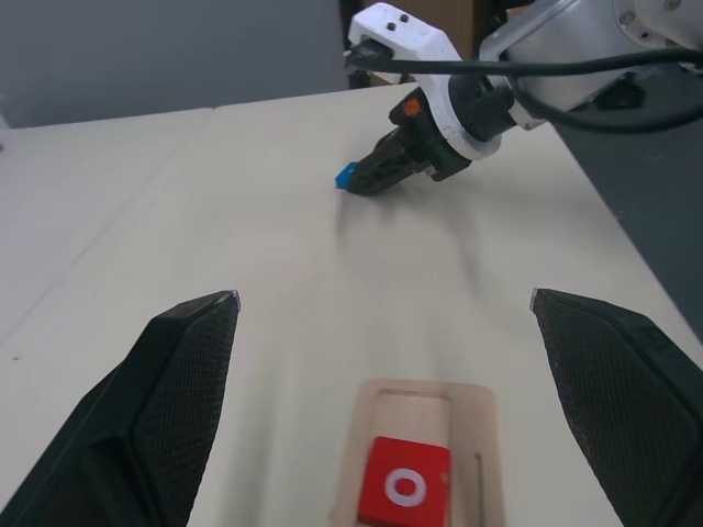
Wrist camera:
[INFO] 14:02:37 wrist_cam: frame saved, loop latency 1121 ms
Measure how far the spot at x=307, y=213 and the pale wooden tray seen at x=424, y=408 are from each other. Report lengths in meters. I'd say 0.194 m.
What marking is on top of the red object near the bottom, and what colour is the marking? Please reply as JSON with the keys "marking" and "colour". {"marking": "ring", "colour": "white"}
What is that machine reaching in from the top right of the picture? It is a robot arm with a black gripper at its end.
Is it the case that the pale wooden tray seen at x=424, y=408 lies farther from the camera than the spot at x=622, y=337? yes
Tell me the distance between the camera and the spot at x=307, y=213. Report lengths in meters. Around 0.339 m.
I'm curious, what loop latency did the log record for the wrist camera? The log recorded a loop latency of 1121 ms.
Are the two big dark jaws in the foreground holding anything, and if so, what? Nothing, they're open and empty
